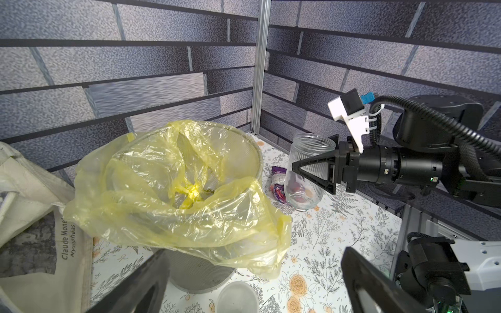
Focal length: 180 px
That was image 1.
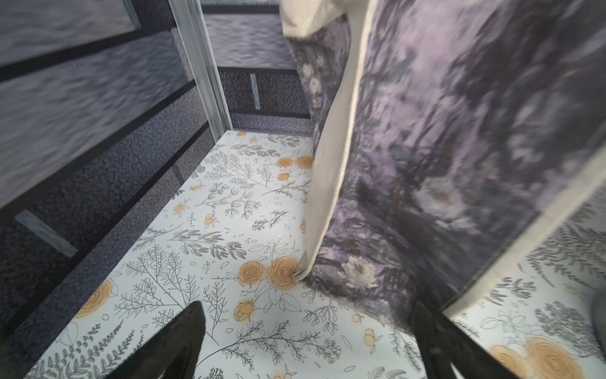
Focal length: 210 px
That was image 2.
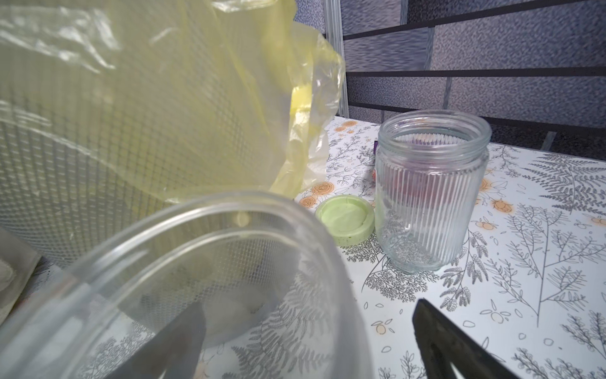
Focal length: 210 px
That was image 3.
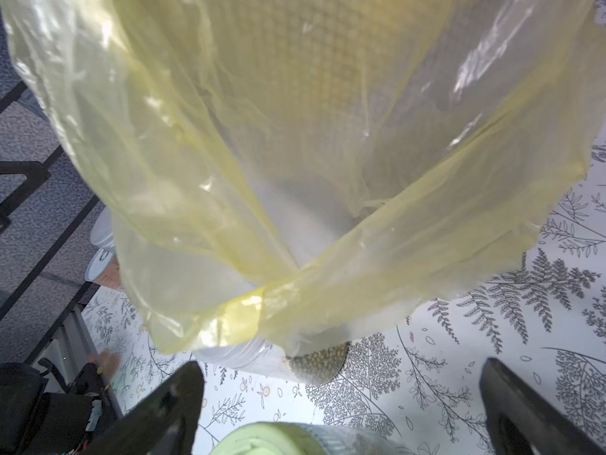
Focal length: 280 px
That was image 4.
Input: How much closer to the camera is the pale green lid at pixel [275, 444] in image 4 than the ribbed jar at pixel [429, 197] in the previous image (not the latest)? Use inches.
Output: 1.5
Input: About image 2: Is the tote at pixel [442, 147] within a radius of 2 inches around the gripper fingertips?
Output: Nope
